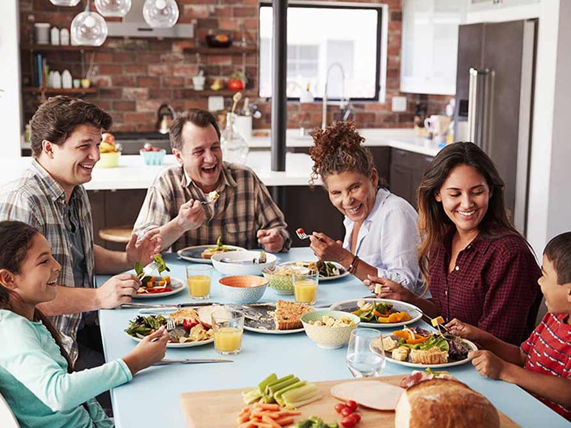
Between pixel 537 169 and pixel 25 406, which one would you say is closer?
pixel 25 406

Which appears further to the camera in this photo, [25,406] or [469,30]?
[469,30]

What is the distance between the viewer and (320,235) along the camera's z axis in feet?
9.00

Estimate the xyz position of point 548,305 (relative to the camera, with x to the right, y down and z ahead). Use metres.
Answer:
(0.69, 0.24, 2.06)

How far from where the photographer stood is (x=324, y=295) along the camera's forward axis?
101 inches

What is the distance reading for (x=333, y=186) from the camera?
2.89m

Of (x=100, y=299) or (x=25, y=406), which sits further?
(x=100, y=299)

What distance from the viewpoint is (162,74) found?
23.2 feet

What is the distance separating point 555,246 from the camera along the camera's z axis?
2047 mm

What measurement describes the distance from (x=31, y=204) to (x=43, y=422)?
0.84 meters

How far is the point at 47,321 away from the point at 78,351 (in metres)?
0.58

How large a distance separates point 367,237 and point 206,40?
4.46 metres

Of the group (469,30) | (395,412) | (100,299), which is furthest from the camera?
(469,30)

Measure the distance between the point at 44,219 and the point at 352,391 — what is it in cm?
135

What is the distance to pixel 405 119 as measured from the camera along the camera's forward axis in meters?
7.70

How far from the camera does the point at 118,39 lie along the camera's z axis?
689 centimetres

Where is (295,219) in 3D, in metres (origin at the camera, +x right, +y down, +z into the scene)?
(0.06, 0.03, 4.84)

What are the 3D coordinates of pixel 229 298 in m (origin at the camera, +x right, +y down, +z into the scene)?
(-0.17, 0.26, 2.47)

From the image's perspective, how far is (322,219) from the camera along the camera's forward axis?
491 cm

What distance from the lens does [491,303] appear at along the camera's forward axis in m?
2.38

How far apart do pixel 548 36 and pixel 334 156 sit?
2509 mm

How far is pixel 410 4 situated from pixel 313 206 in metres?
3.23

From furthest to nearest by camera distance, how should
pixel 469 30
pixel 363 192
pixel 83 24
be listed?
pixel 469 30
pixel 83 24
pixel 363 192
